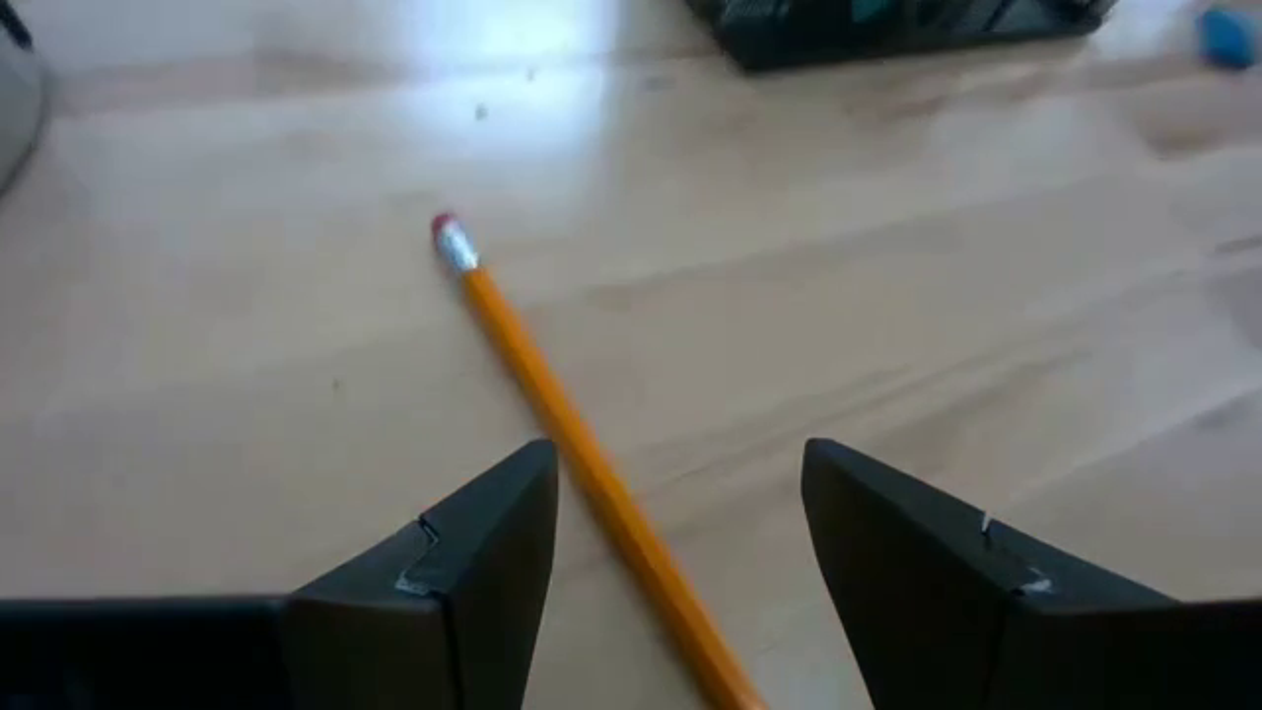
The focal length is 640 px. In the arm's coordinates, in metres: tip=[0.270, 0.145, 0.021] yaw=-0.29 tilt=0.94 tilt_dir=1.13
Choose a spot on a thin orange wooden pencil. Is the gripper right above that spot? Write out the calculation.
Thin orange wooden pencil: pixel (570, 454)
Where the gripper would land: (649, 535)
Gap right in the image ≈ -0.018 m
Gap up in the image ≈ 0.019 m
Image right, in the arm's axes = (cos(yaw), sin(yaw)) = (cos(-0.29), sin(-0.29)) = (0.958, -0.286)
Image up, in the arm's axes = (-sin(yaw), cos(yaw)) = (0.286, 0.958)
Move = gap right · image right + gap up · image up = -0.018 · (0.958, -0.286) + 0.019 · (0.286, 0.958) = (-0.012, 0.023) m
Goal = tip + move = (0.270, 0.145) + (-0.012, 0.023) = (0.258, 0.168) m
Length of the move = √((-0.012)² + 0.023²) = 0.026 m
Lined up (within 0.02 m)? 0.026 ≥ 0.02, so no
